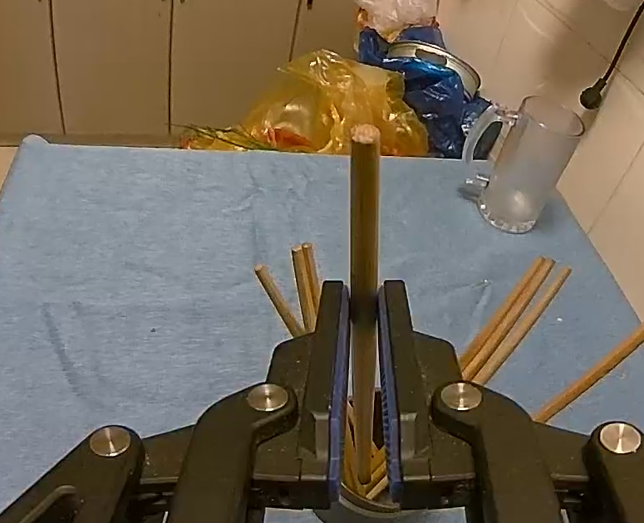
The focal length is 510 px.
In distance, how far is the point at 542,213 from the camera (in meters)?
0.621

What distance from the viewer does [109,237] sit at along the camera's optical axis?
472mm

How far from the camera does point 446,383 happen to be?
0.287ft

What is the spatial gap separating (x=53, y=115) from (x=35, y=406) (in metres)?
1.383

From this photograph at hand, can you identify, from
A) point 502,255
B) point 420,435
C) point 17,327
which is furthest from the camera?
point 502,255

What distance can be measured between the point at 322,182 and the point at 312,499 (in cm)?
52.6

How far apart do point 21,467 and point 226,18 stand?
129.4cm

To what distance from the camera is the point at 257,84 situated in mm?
1490

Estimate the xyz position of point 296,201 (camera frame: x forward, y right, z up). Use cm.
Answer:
(55.5, -2.8, 6.5)

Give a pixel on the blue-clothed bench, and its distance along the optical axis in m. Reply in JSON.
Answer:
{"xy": [136, 276], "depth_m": 0.452}

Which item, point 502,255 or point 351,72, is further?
point 351,72

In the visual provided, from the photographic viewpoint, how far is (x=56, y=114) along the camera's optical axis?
1434 millimetres

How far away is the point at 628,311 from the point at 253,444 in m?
0.584

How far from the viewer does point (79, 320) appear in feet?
1.339

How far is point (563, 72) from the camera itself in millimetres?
778

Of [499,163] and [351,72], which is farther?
[351,72]

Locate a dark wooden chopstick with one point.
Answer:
(365, 242)

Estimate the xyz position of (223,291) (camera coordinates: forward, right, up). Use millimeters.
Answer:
(462, -89, -29)

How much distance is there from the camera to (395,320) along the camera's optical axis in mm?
106

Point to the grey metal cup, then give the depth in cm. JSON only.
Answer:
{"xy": [361, 512], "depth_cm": 28.4}
